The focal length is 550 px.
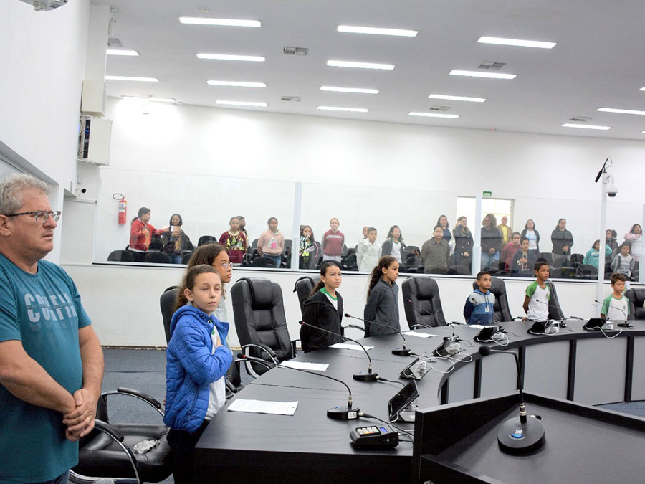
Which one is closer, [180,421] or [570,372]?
[180,421]

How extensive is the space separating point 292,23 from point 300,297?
137 inches

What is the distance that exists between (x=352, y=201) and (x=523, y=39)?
3.02m

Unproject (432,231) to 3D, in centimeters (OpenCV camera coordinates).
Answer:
(163, -16, 812)

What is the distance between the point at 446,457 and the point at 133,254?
21.2 ft

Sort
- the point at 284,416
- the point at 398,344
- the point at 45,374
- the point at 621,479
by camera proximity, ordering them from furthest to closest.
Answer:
the point at 398,344 > the point at 284,416 > the point at 45,374 > the point at 621,479

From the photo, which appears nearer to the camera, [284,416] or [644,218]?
[284,416]

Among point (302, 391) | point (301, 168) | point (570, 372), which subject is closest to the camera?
point (302, 391)

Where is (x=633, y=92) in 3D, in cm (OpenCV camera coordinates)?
(460, -221, 808)

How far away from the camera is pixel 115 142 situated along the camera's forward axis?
994 centimetres

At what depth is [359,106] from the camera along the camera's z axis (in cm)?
966

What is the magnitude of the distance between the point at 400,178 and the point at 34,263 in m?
9.62

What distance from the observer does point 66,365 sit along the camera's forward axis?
159 cm

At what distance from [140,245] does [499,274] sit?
5.17 meters

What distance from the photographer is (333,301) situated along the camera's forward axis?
13.1 ft

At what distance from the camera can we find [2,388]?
4.79 feet

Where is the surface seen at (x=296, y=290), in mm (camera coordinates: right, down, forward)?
(-210, 387, 4426)

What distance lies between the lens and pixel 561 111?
30.4ft

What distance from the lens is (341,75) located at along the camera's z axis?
7.99m

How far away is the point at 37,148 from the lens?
346 cm

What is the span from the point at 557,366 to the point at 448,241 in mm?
3522

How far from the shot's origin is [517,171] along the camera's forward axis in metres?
11.1

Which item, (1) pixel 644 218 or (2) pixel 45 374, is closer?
(2) pixel 45 374
